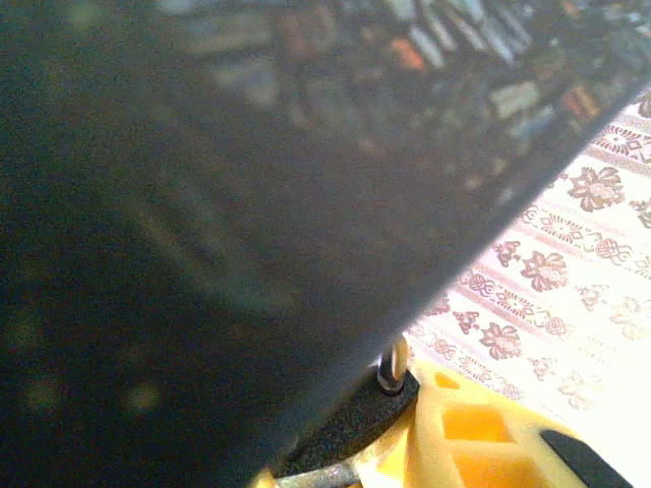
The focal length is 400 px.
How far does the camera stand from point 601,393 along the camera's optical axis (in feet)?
1.941

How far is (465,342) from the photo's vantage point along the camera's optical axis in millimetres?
698

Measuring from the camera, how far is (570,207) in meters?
0.587

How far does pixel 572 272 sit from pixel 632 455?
282 mm

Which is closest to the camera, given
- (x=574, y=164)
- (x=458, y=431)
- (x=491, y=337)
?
(x=458, y=431)

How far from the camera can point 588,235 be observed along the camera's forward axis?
0.577 m

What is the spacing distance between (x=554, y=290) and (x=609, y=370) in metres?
0.137

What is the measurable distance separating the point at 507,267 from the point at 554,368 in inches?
6.85

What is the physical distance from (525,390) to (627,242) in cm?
28.3

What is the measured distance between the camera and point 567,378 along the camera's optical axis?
0.616m

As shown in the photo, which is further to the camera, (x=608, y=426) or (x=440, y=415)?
(x=608, y=426)

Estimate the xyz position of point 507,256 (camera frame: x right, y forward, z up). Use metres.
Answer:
(0.290, 0.643, -0.020)

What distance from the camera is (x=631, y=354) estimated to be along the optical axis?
0.565 meters

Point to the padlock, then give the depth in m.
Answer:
[357, 427], 0.066 m

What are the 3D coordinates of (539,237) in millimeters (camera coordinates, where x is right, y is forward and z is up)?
(328, 613, 11)

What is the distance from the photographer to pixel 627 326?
563mm

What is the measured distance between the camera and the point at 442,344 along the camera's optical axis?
2.366 feet

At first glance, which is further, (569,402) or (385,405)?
(569,402)
